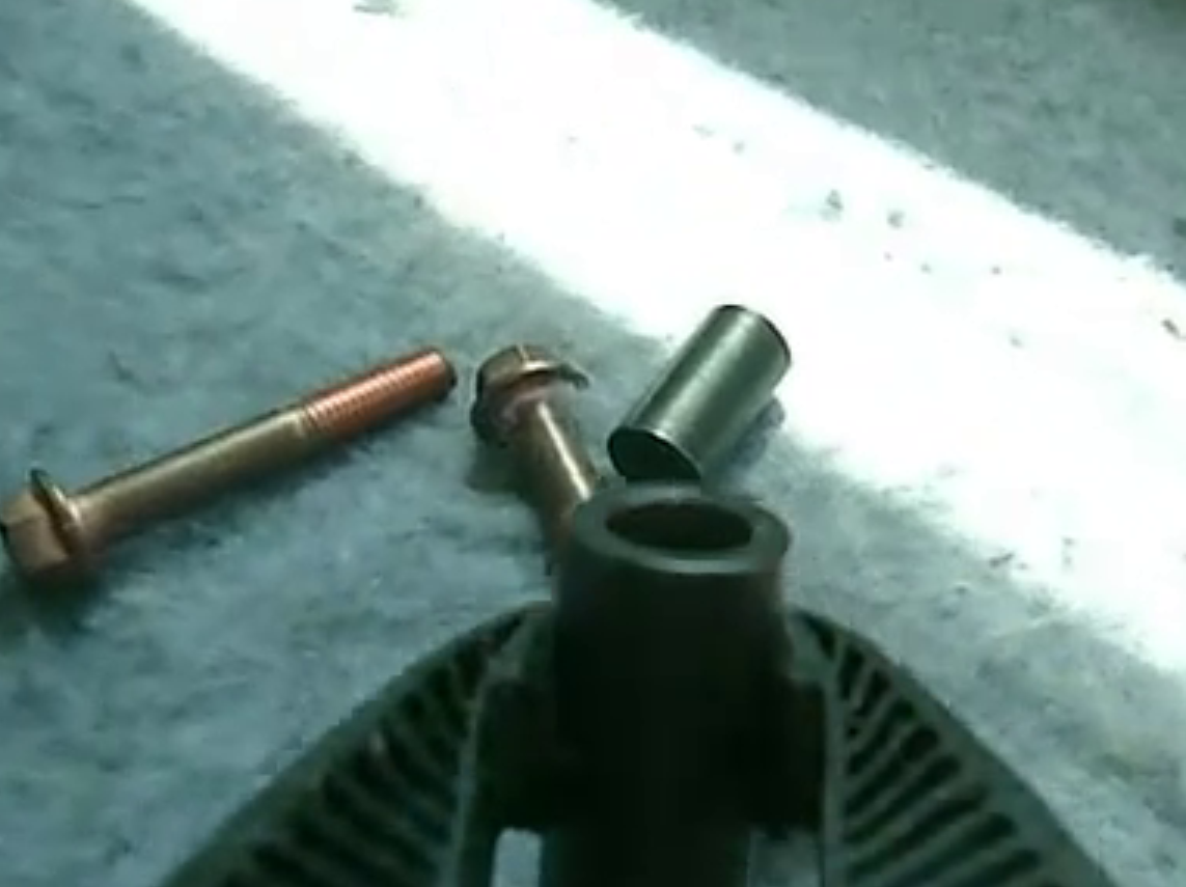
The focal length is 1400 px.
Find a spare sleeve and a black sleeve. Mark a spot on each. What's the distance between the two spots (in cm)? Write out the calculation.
Spare sleeve: at (708, 393), depth ≈ 23.2 cm
Black sleeve: at (661, 701), depth ≈ 11.2 cm
Gap across the image ≈ 2.3 cm
Depth gap = 23.2 − 11.2 = 12.0 cm
Distance = √(gap across the image² + depth gap²) = √(2.3² + 12.0²) = 12.2 cm
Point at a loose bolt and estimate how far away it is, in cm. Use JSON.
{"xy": [219, 462], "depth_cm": 22.4}
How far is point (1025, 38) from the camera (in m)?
0.335
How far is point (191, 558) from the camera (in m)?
0.221
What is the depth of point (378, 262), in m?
0.268
